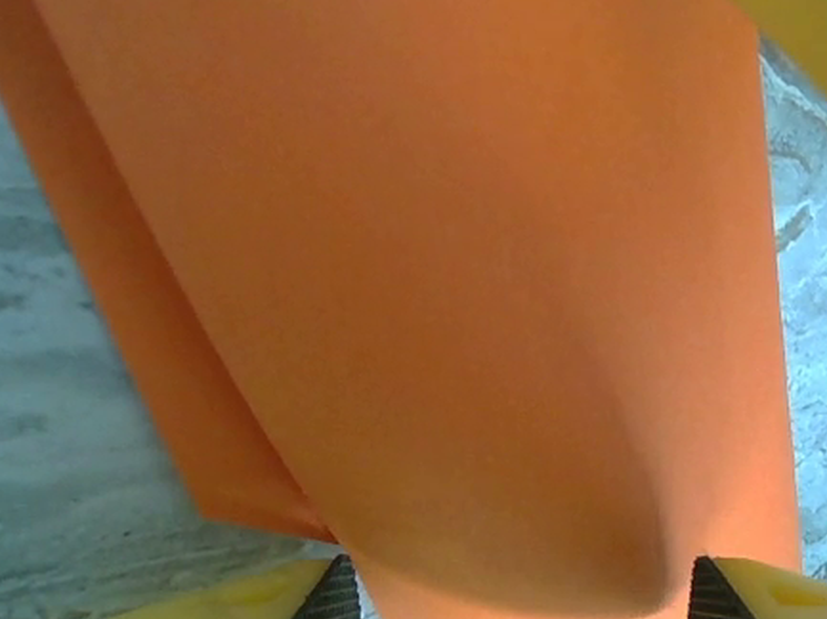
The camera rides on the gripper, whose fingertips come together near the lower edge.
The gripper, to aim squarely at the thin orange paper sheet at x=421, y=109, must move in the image up.
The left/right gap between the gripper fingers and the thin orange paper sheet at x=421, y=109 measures 1 cm to the left.
